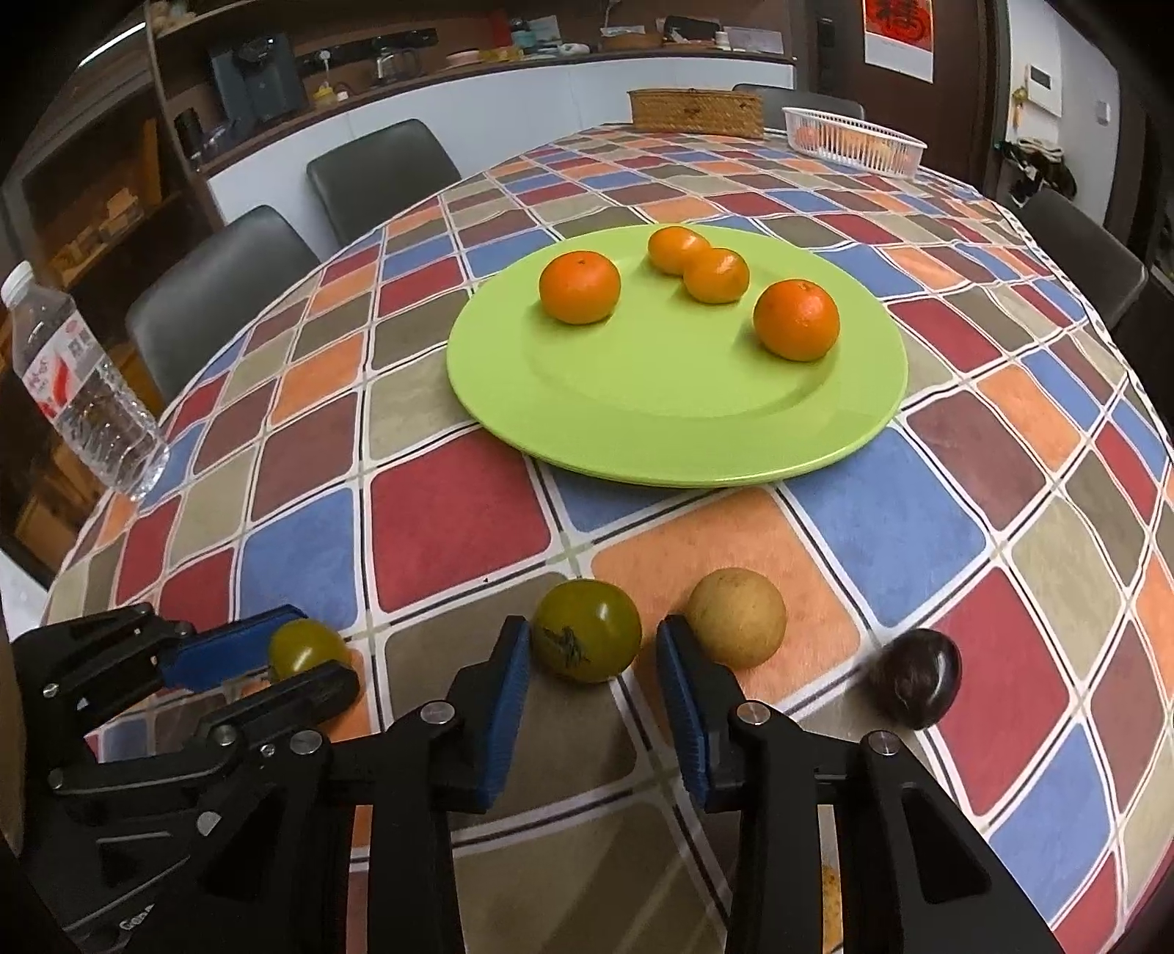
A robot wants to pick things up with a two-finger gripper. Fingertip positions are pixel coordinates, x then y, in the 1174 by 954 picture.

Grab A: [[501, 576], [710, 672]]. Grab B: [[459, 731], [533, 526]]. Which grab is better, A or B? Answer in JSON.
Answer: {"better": "A", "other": "misses"}

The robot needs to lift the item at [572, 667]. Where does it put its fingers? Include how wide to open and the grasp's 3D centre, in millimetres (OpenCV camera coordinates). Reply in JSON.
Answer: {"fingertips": [[504, 674], [671, 600]], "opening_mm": 52, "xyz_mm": [-1, 37, 124]}

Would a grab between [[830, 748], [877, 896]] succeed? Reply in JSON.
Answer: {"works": false, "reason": "misses"}

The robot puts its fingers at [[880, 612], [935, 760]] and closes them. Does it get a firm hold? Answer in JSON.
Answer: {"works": true}

